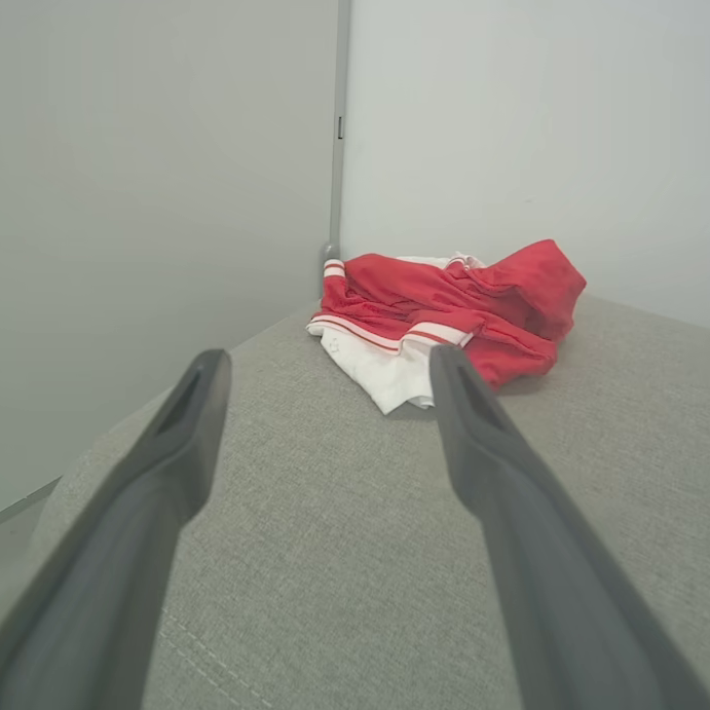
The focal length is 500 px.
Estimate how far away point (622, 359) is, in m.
0.40
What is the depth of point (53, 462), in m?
0.59
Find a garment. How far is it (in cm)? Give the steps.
Pixel: (408, 304)
Edge pixels: (322, 338), (571, 317)
Apparent size = sqrt((571 - 322)**2 + (338 - 317)**2) = 250 px
Actual size ~ 18.6 cm
Distance from the camera = focal length * actual size / apparent size = 500 * 18.6 / 250 = 37.2 cm
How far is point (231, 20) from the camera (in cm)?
60.6
